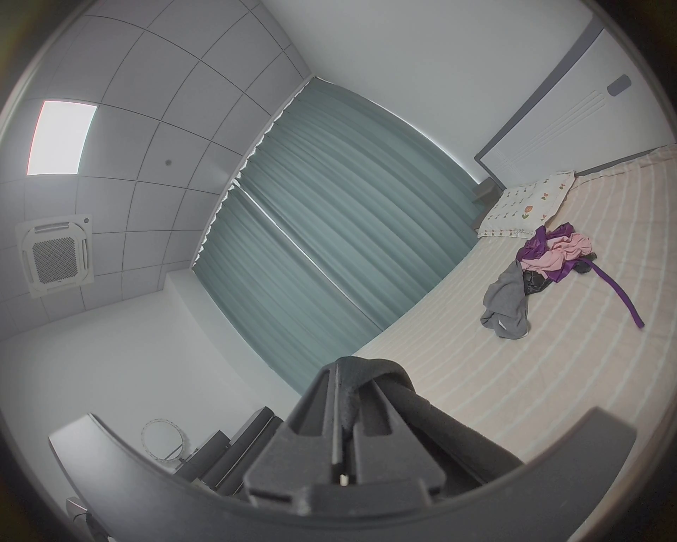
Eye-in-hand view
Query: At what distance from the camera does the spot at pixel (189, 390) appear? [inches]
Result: 61.9 inches.
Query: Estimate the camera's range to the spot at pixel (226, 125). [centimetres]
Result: 140.6 centimetres.
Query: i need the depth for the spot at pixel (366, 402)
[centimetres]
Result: 6.5 centimetres.
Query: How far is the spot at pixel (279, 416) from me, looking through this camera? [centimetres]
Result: 192.2 centimetres.
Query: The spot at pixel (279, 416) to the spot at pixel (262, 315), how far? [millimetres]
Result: 1353 millimetres.
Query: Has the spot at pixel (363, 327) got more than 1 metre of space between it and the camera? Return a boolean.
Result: True
